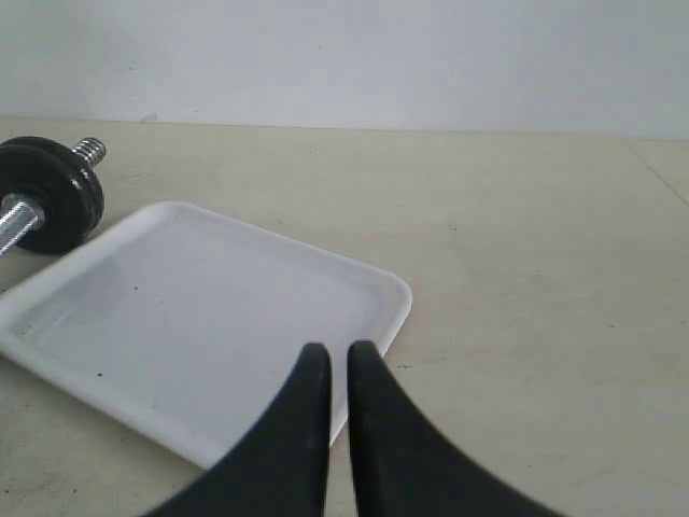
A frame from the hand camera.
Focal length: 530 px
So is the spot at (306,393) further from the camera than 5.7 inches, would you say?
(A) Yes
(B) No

B

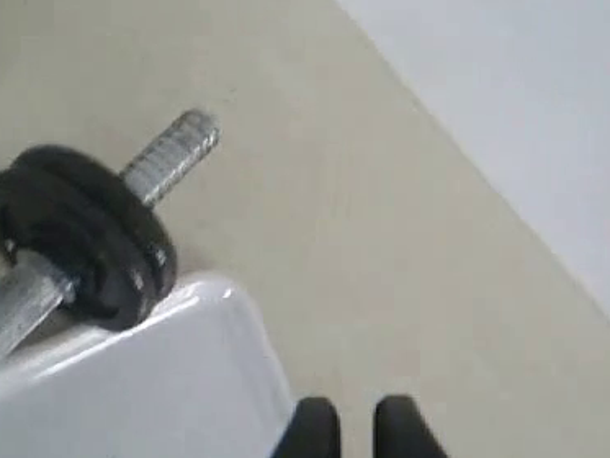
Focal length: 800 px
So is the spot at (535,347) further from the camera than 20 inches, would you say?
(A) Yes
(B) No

A

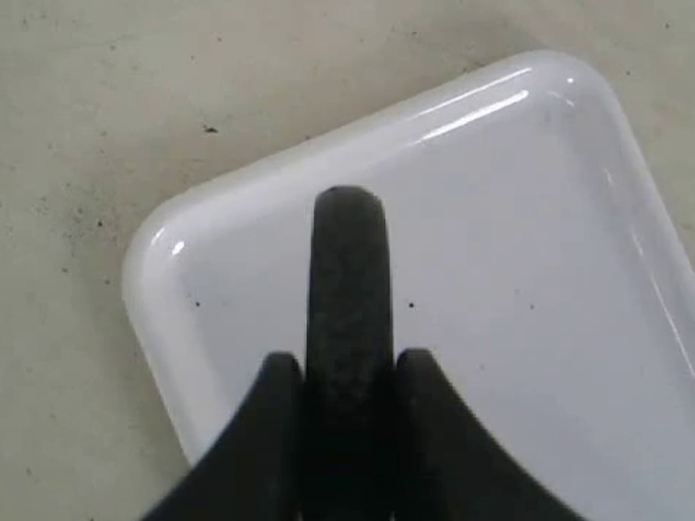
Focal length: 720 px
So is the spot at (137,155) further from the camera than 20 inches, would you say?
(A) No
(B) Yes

A

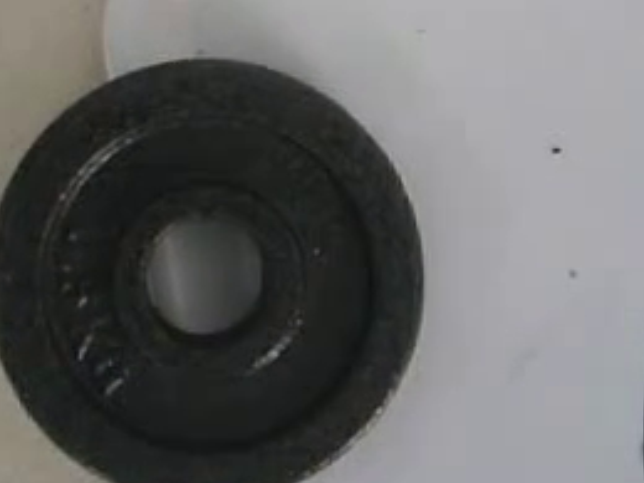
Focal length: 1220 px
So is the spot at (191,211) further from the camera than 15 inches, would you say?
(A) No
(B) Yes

A

